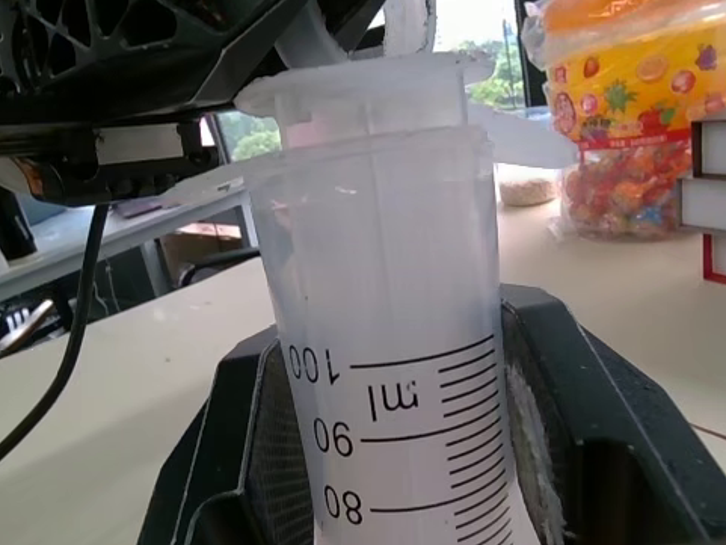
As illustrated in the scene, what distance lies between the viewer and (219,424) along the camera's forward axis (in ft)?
0.23

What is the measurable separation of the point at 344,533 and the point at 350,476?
1.0 cm

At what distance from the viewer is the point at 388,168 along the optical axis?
0.238 ft

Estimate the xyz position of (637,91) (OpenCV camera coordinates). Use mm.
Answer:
(185, -122, 411)

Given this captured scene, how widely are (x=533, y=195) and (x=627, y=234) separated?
5.82 inches

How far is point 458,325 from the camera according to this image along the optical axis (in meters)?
0.08

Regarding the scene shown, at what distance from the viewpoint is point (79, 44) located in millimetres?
90

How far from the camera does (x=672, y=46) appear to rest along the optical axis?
1.303 feet

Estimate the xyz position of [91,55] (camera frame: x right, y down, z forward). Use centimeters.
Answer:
(-4.0, -3.2, 8.7)

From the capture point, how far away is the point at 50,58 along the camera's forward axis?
98mm

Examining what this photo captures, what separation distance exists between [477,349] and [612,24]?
406 mm

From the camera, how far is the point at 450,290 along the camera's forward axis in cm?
7.6

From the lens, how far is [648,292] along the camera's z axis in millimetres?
358

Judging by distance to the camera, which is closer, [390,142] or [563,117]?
[390,142]

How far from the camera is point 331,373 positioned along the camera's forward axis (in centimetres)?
7.6

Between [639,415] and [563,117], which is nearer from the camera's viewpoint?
[639,415]

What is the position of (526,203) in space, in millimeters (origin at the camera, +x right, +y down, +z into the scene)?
(155, -66, 578)

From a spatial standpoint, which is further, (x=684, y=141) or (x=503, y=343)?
(x=684, y=141)

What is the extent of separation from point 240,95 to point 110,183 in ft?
0.18

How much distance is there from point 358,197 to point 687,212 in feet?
1.06
